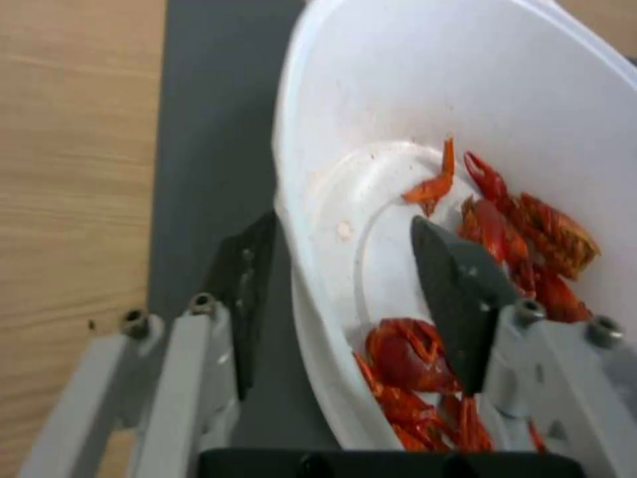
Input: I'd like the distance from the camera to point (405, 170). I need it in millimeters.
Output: 223
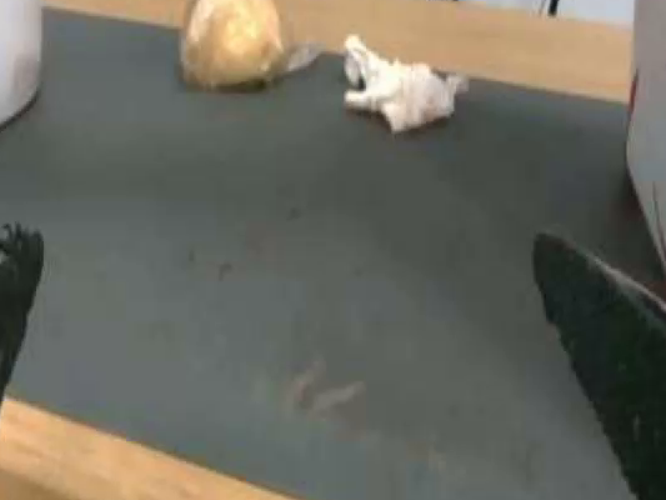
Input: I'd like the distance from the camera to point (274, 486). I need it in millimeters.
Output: 217
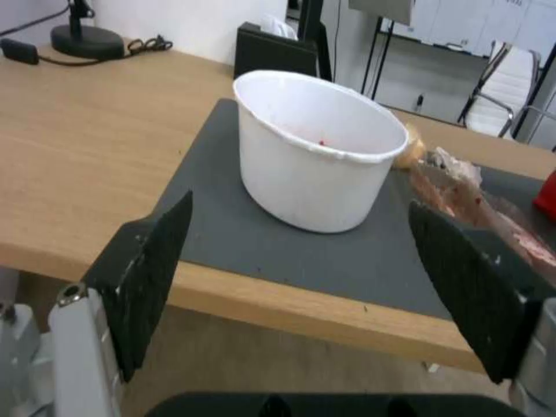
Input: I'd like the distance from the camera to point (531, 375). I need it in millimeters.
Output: 71
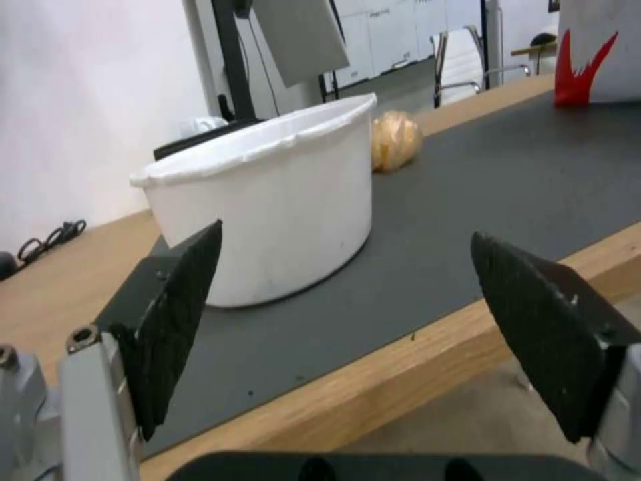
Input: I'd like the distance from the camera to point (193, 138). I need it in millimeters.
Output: 634
